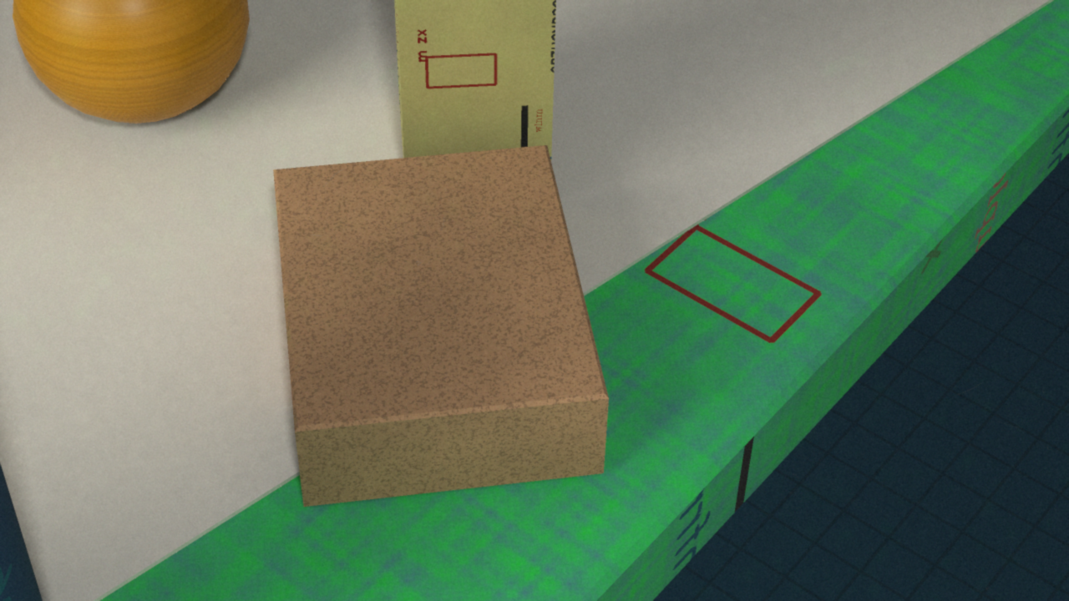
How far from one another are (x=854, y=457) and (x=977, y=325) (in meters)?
0.207

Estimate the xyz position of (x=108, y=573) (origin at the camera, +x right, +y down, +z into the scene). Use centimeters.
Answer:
(-8.9, 5.7, 38.1)

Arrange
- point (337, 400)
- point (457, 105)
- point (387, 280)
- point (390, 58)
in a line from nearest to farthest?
point (337, 400) < point (387, 280) < point (457, 105) < point (390, 58)

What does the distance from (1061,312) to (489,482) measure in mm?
1394

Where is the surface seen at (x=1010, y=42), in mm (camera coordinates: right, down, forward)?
(135, -73, 515)

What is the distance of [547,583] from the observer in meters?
0.383

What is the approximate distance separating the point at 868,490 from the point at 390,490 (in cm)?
120.0

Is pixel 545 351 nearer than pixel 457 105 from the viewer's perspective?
Yes

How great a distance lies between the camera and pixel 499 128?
0.445m

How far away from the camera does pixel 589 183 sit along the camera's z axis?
469 millimetres

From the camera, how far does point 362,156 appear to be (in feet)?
1.557

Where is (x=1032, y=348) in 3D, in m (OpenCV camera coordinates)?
(0.457, 0.044, 1.664)

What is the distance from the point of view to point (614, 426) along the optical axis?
413mm

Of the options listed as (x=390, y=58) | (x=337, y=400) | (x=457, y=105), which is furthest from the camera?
(x=390, y=58)

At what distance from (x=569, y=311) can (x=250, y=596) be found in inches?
3.62

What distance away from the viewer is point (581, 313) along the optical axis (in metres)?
0.399

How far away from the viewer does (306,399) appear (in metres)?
0.380

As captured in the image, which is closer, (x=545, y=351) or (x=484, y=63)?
(x=545, y=351)

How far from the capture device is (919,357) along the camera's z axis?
1.654 meters

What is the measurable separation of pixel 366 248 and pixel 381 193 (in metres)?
0.019

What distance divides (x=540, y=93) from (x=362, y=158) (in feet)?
0.197

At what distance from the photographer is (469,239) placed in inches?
16.34

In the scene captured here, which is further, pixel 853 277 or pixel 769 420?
pixel 853 277
